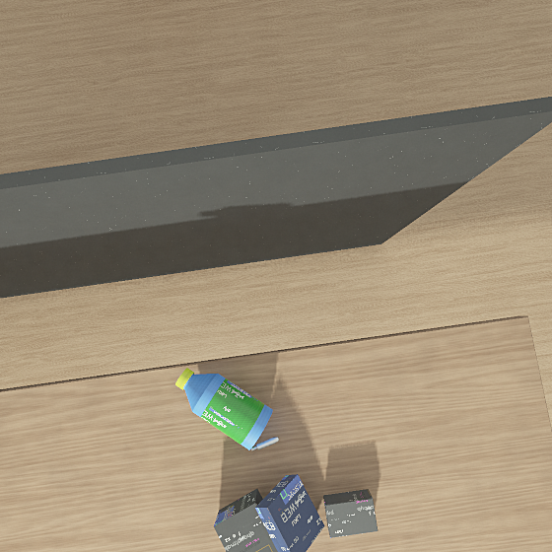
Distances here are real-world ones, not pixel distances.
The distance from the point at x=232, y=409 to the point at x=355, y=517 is 9 inches.
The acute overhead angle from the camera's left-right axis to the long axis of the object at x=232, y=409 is 33 degrees.
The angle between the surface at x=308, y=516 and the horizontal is 45 degrees.
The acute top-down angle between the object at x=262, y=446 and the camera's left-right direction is 22 degrees.
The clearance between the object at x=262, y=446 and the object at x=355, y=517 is 4 inches.
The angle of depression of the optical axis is 84 degrees.
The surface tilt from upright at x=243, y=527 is 90 degrees.
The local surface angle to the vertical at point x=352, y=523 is 90 degrees.
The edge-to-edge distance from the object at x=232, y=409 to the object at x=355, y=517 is 5 inches.
